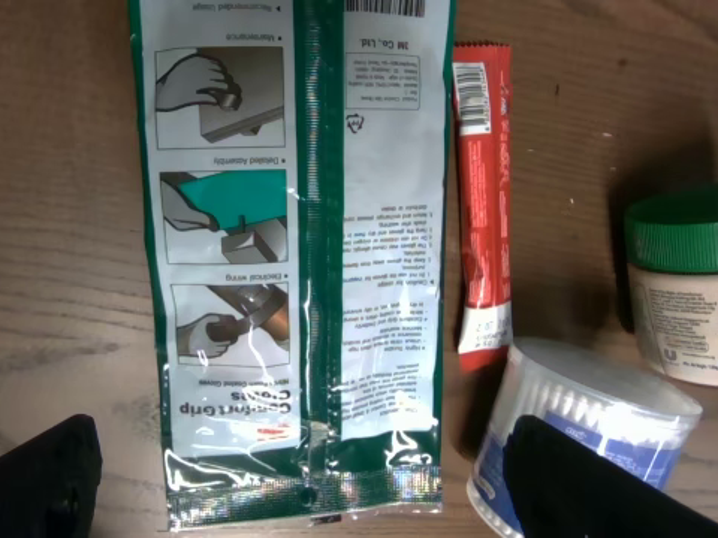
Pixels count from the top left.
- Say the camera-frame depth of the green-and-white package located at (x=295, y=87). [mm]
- about 194 mm
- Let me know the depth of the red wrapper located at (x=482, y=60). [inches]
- about 8.7 in
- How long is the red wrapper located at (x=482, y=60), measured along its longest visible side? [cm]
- about 15.6 cm
